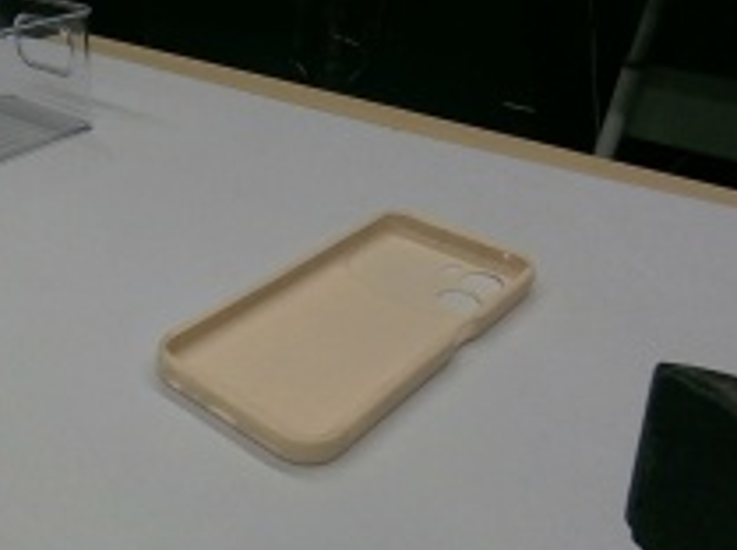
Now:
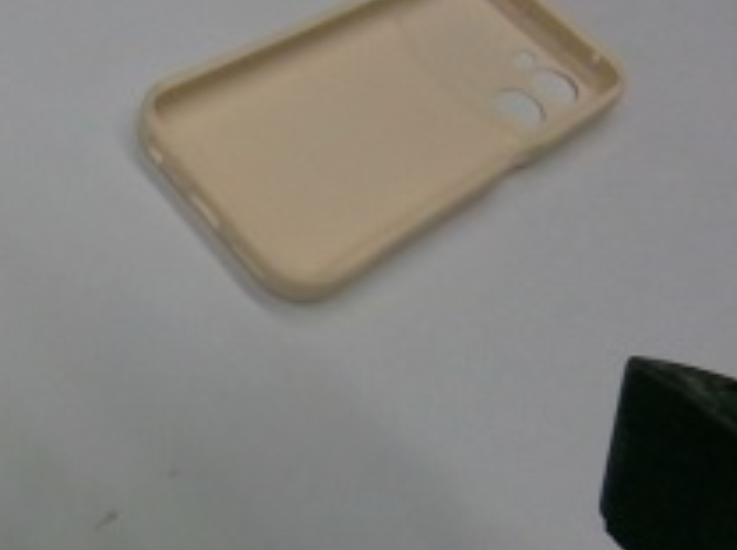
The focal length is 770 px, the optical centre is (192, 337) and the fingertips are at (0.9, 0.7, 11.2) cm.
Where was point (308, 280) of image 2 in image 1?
[318, 440]
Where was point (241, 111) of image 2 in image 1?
[237, 342]
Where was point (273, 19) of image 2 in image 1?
[248, 280]
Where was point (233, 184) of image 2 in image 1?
[242, 389]
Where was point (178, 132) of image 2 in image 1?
[190, 363]
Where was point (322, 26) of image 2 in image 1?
[286, 276]
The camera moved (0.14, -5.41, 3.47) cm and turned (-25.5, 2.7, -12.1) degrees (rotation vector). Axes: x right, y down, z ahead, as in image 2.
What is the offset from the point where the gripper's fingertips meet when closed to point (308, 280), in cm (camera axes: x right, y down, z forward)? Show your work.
Match in image 1: (318, 440)
Lens distortion: small
With the camera's turn undone = (318, 440) rotated by (25.5, -2.7, 12.1) degrees = (297, 113)
Parallax in y = 113 − 280 = -167 px
Pixels from centre = 113 − 337 = -224 px
Depth = (focal length × move down − pixels from centre × move ahead) ÷ parallax = (770 × (-5.41) − (-224) × 3.47) ÷ (-167) = (-4165.7 − (-777.28)) ÷ (-167) = -3388.42 ÷ (-167) = 20.3 cm
Right of the camera = (x − centre x) × depth ÷ focal length = (308 − 192) × 20.3 ÷ 770 = 3.1 cm
Down from the camera = (y − centre y) × depth ÷ focal length = (280 − 337) × 20.3 ÷ 770 = -1.5 cm
From the fingertips = (right, down, depth) − fingertips = (3.1, -1.5, 20.3) − (0.9, 0.7, 11.2) = (2.2, -2.2, 9.1) cm
Is that point where the fingertips would close? no
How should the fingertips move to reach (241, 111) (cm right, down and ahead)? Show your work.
Match in image 1: (237, 342)
Lens distortion: small
With the camera's turn undone = (237, 342) rotated by (25.5, -2.7, 12.1) degrees = (240, -14)
Parallax in y = -14 − 111 = -125 px
Pixels from centre = -14 − 337 = -351 px
Depth = (focal length × move down − pixels from centre × move ahead) ÷ parallax = (770 × (-5.41) − (-351) × 3.47) ÷ (-125) = (-4165.7 − (-1217.97)) ÷ (-125) = -2947.73 ÷ (-125) = 23.6 cm
Right of the camera = (x − centre x) × depth ÷ focal length = (241 − 192) × 23.6 ÷ 770 = 1.5 cm
Down from the camera = (y − centre y) × depth ÷ focal length = (111 − 337) × 23.6 ÷ 770 = -6.9 cm
From the fingertips = (right, down, depth) − fingertips = (1.5, -6.9, 23.6) − (0.9, 0.7, 11.2) = (0.6, -7.6, 12.4) cm
Is that point where the fingertips would close? no
